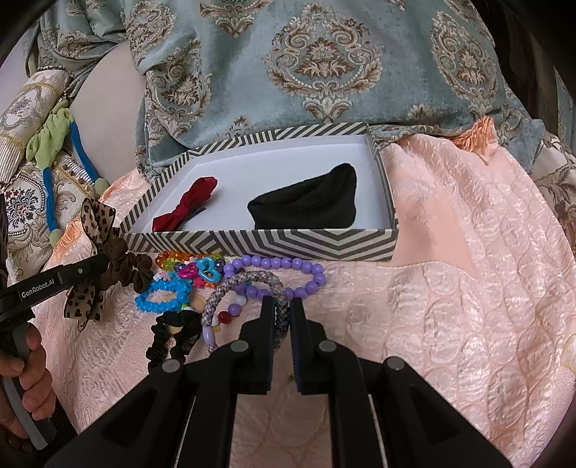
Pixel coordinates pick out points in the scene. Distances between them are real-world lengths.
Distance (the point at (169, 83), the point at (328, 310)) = 0.534m.
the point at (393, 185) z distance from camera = 0.209m.
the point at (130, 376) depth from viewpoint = 0.129m.
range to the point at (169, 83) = 0.348m.
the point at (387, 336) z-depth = 0.118m.
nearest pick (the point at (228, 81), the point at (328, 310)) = The point at (328, 310).
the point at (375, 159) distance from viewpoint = 0.225m.
